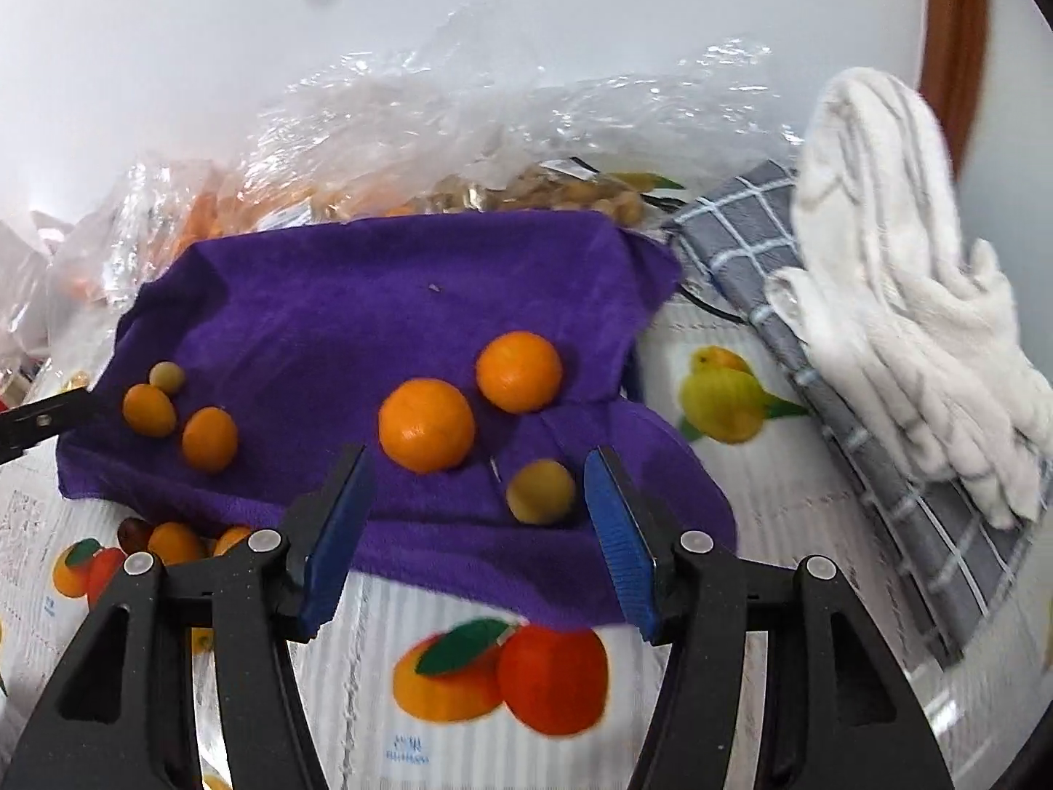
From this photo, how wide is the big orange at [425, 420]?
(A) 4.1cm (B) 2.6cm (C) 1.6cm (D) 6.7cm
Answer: A
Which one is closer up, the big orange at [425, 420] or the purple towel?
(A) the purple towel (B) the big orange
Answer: B
